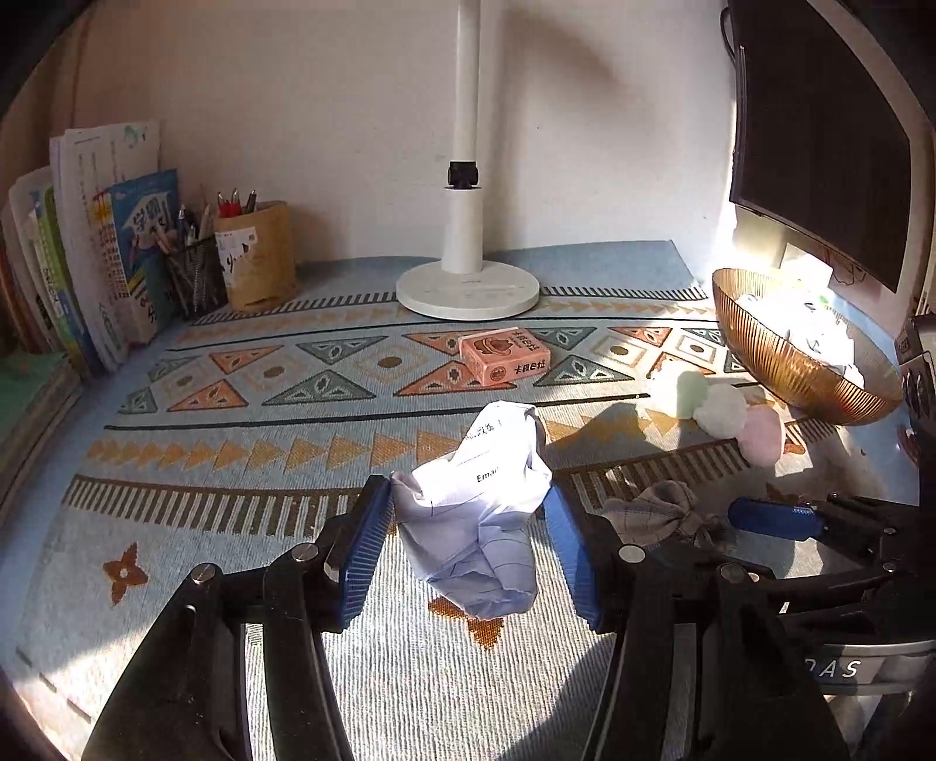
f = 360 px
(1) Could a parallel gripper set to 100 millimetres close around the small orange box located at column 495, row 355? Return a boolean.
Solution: True
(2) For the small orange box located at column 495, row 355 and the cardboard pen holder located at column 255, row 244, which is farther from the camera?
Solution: cardboard pen holder
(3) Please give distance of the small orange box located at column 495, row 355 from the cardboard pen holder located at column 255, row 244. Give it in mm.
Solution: 291
